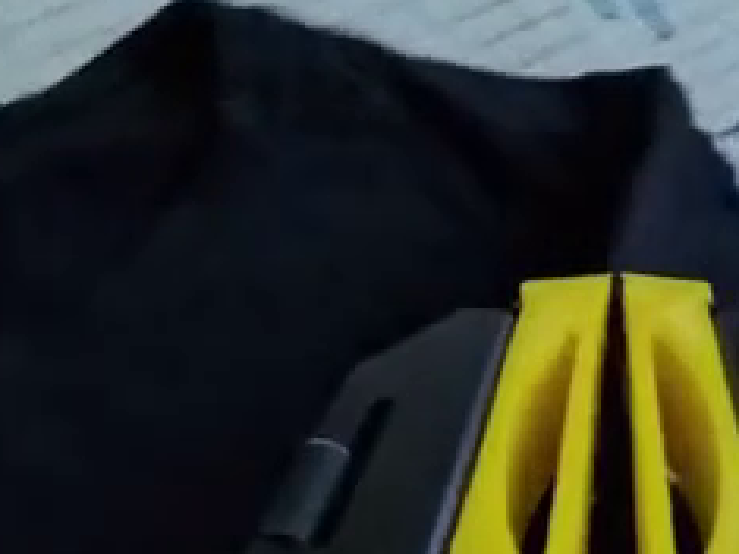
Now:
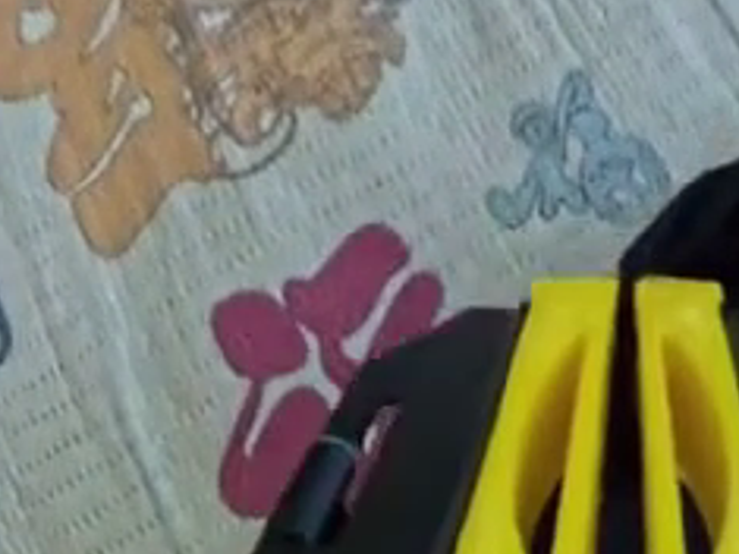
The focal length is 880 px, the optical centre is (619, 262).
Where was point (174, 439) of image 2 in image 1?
out of view
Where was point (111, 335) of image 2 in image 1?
out of view
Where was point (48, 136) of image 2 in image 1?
out of view
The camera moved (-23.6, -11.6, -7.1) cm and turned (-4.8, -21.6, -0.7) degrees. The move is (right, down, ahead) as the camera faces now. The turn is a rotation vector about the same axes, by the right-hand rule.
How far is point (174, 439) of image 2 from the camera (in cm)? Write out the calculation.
Same point in image 1: out of view, so can't triangulate
Estimated depth ≈ 26.3 cm
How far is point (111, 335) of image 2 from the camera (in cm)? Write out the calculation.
Same point in image 1: out of view, so can't triangulate
Estimated depth ≈ 26.8 cm
